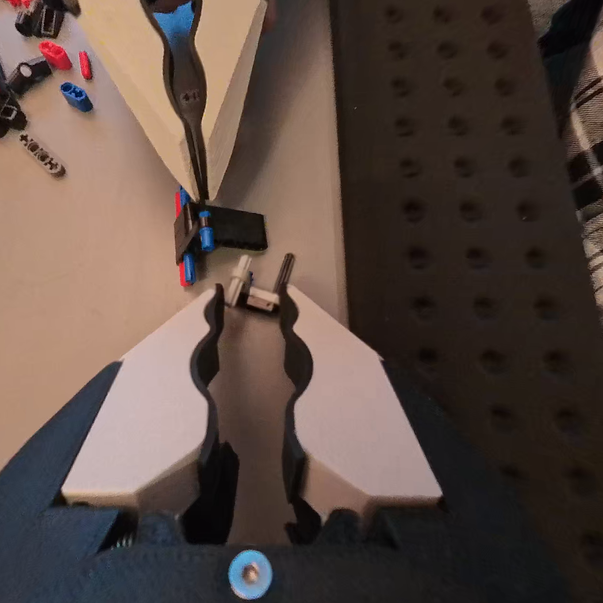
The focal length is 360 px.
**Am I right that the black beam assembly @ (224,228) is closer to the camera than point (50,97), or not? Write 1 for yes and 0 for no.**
1

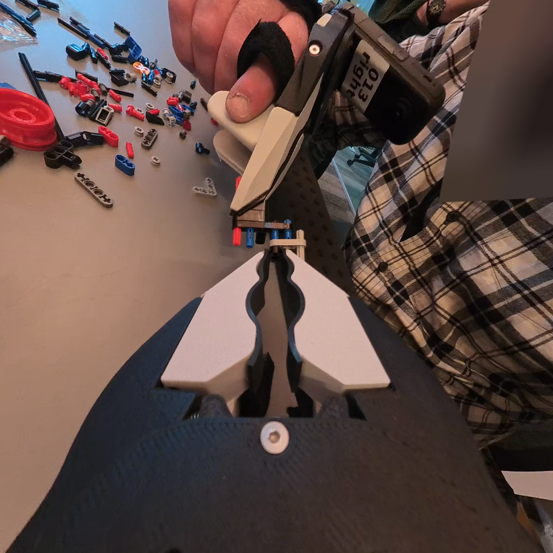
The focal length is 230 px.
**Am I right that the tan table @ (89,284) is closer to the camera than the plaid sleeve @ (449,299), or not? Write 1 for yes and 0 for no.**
1

